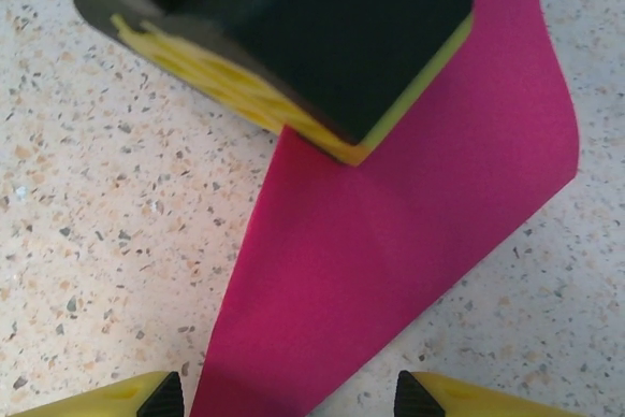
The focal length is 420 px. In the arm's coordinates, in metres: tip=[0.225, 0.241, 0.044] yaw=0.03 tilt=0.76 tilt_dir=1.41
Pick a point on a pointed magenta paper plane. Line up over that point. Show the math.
Pointed magenta paper plane: pixel (351, 248)
Where the gripper would land: (270, 384)
Offset right in the image ~ 0.024 m
Offset up in the image ~ 0.040 m
Image right, in the arm's axes = (cos(yaw), sin(yaw)) = (cos(0.03), sin(0.03)) = (1.000, 0.030)
Image up, in the arm's axes = (-sin(yaw), cos(yaw)) = (-0.030, 1.000)
Move = offset right * image right + offset up * image up = 0.024 * (1.000, 0.030) + 0.040 * (-0.030, 1.000) = (0.023, 0.041) m
Goal = tip + move = (0.225, 0.241) + (0.023, 0.041) = (0.248, 0.282) m
Length of the move = sqrt(0.023**2 + 0.041**2) = 0.047 m
Lined up to begin with (within 0.02 m)? 0.047 >= 0.02, so no
